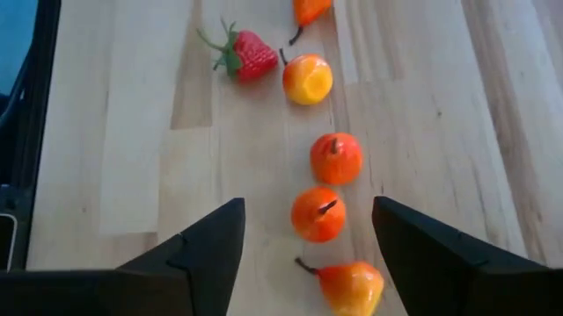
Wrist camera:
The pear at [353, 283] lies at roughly 14.3 centimetres from the camera.
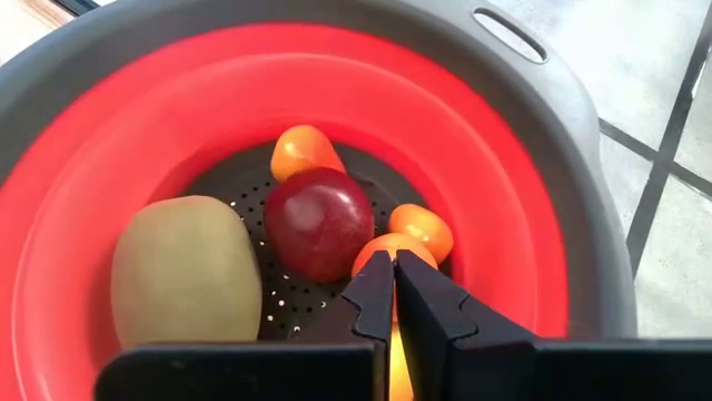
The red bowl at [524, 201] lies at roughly 13.3 centimetres from the camera.
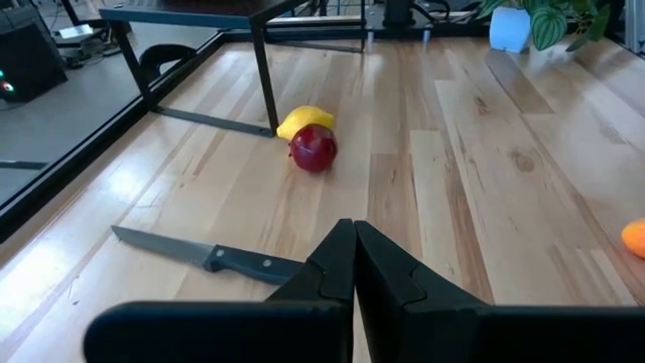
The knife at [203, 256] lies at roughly 25.5 centimetres from the camera.
